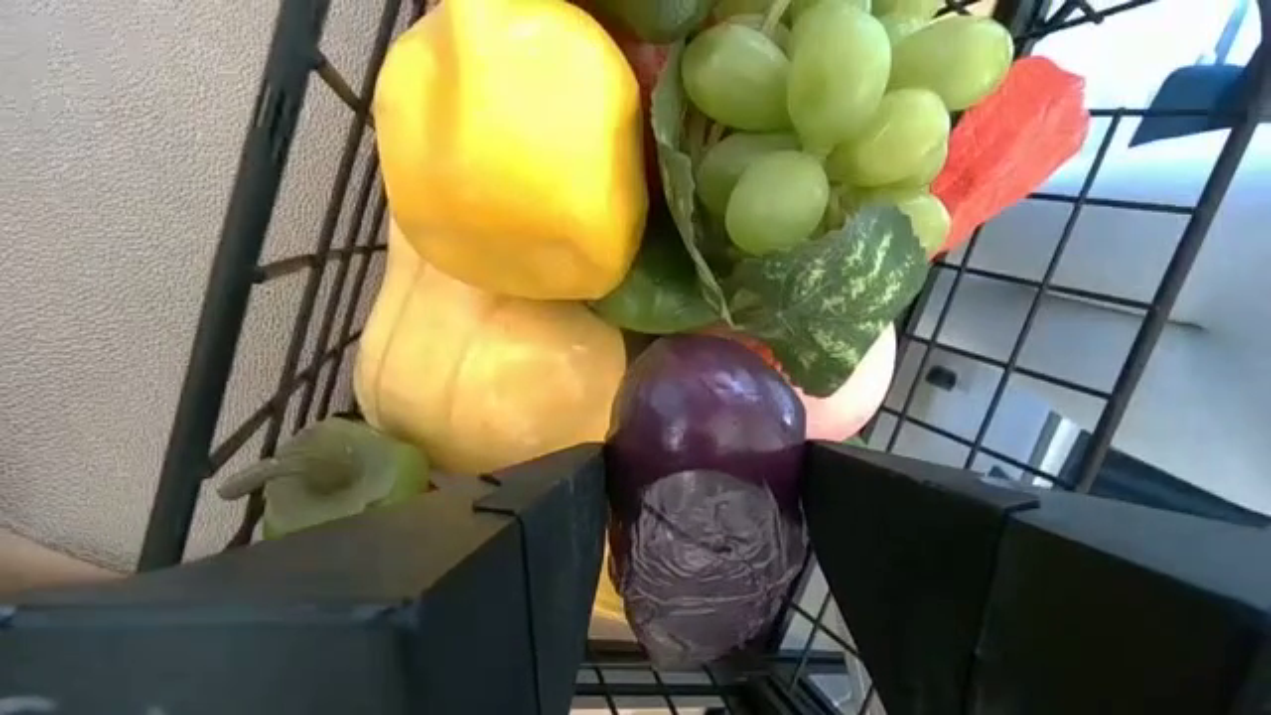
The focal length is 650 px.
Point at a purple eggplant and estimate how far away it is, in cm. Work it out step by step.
Pixel: (707, 521)
Edges: (701, 337), (712, 669)
Size in the image = √((712 − 701)² + (669 − 337)²) = 332 px
Actual size ≈ 5.3 cm
Depth = focal length × actual size ÷ size in the image = 650 × 5.3 ÷ 332 = 10.4 cm
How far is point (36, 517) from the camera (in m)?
0.182
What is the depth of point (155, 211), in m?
0.175
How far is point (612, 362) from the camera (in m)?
0.157
